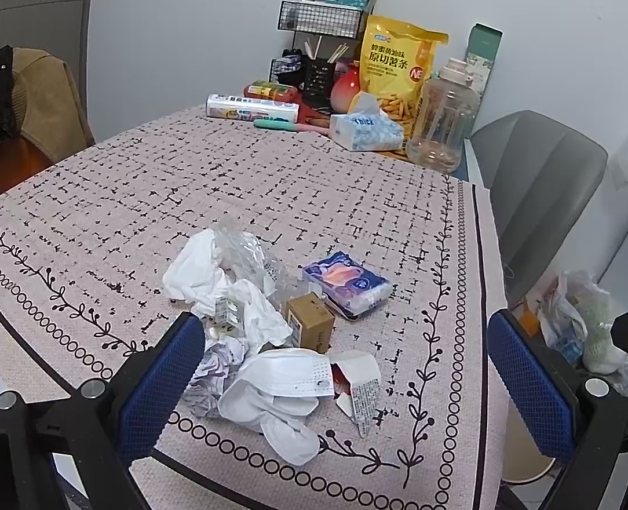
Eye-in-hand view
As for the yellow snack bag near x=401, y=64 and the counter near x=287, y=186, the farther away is the yellow snack bag.
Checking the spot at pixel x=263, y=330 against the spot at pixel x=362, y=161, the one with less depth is the spot at pixel x=263, y=330.
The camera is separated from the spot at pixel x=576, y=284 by 40.1 inches.
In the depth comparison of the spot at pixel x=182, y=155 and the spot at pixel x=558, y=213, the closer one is the spot at pixel x=182, y=155.
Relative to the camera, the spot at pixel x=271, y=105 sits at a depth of 27.8 inches.
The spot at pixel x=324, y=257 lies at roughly 15.8 inches from the camera.
